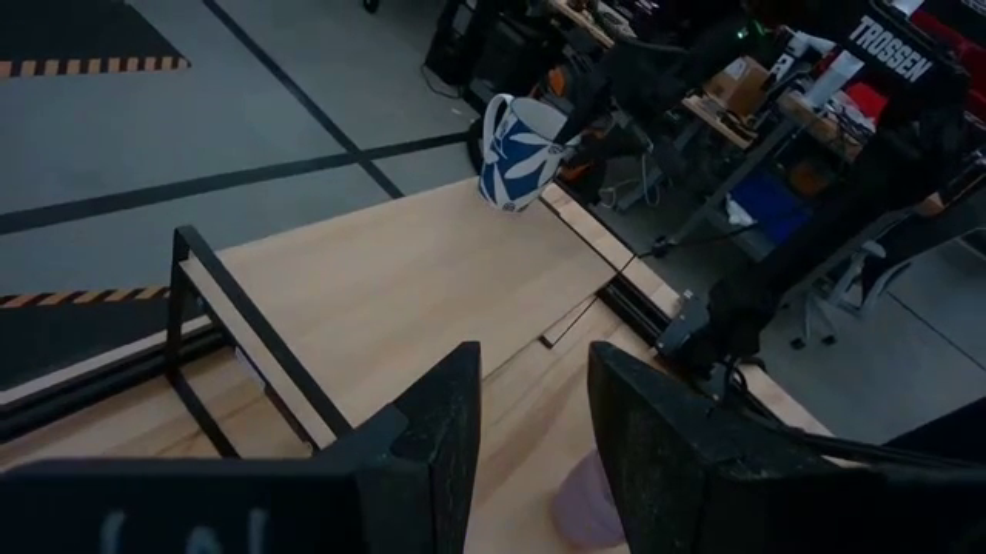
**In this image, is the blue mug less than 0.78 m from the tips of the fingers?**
yep

